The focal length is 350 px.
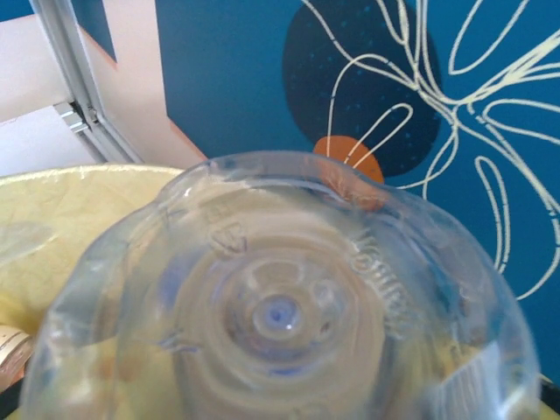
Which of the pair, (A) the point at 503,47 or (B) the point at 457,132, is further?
(B) the point at 457,132

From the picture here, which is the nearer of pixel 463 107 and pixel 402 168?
pixel 463 107

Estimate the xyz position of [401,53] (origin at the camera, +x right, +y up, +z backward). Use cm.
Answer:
(5.8, 7.3, -16.0)

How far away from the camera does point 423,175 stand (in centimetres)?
18.7

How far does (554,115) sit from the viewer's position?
0.429ft

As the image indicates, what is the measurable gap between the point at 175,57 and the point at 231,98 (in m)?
0.08

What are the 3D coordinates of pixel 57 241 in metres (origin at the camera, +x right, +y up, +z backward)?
(-0.117, -0.016, -0.181)

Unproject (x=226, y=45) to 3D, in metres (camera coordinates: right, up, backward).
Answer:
(-0.038, 0.122, -0.252)

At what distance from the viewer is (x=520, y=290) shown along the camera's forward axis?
0.18m

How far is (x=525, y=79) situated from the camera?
131 millimetres

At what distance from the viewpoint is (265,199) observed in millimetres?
175

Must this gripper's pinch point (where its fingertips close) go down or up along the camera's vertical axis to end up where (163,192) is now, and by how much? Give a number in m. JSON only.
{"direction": "up", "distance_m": 0.042}

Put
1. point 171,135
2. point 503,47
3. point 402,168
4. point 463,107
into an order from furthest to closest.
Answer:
1. point 171,135
2. point 402,168
3. point 463,107
4. point 503,47

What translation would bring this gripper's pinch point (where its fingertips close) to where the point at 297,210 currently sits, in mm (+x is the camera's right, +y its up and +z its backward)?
(8, 33, -80)

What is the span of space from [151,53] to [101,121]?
277 millimetres

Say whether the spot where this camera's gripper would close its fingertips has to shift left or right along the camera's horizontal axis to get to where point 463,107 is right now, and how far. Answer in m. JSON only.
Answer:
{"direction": "right", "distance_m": 0.082}

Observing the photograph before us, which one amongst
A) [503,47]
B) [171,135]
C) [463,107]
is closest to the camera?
[503,47]

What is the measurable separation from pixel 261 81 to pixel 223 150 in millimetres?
110

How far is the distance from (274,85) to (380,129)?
0.09 meters

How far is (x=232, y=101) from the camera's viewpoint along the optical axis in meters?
0.29

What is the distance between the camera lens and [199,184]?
0.17 m

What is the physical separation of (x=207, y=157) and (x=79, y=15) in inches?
10.89

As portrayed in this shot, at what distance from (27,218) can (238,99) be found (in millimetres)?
173

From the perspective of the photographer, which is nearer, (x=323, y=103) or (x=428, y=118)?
(x=428, y=118)

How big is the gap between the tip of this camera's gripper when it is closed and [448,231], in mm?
115

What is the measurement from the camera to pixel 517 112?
13.9 cm

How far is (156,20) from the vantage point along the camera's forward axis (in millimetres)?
308
